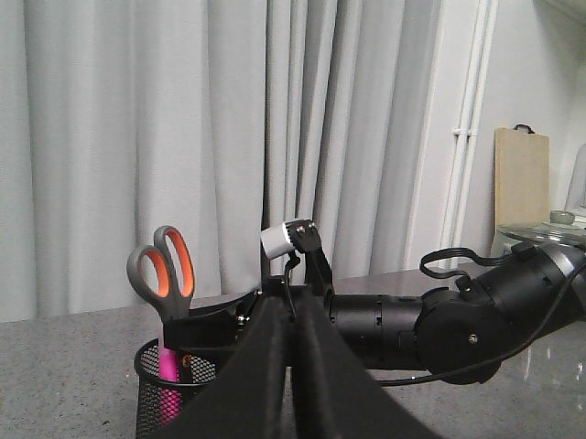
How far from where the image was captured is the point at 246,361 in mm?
81

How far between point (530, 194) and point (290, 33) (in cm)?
88.2

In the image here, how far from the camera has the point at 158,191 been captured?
0.70 m

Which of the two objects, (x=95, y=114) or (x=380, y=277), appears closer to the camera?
(x=95, y=114)

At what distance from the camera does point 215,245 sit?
0.78 meters

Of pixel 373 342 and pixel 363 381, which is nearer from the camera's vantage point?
pixel 363 381

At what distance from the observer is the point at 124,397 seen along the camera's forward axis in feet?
1.55

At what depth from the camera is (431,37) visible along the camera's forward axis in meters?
1.00

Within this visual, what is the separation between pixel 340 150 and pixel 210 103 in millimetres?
289

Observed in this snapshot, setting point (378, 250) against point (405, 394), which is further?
point (378, 250)

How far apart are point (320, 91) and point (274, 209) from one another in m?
0.24

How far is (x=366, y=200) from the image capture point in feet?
3.21

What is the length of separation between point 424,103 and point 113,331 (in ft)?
2.60

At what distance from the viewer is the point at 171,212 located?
0.71 metres

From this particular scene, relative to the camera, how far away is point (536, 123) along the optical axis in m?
1.29

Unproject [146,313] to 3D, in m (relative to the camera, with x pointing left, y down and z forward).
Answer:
(0.218, 0.166, 0.675)

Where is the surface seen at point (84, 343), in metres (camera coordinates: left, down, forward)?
(0.262, 0.178, 0.571)

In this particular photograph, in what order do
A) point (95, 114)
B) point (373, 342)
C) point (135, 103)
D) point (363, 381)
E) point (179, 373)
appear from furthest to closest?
1. point (135, 103)
2. point (95, 114)
3. point (179, 373)
4. point (373, 342)
5. point (363, 381)

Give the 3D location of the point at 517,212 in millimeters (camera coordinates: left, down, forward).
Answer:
(-621, 31, 1261)

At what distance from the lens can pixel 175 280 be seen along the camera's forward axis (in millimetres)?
371

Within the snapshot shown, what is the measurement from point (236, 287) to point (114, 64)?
44.3cm

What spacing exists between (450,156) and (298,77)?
1.593ft

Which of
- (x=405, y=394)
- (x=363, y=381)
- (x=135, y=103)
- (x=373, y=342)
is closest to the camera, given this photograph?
(x=363, y=381)
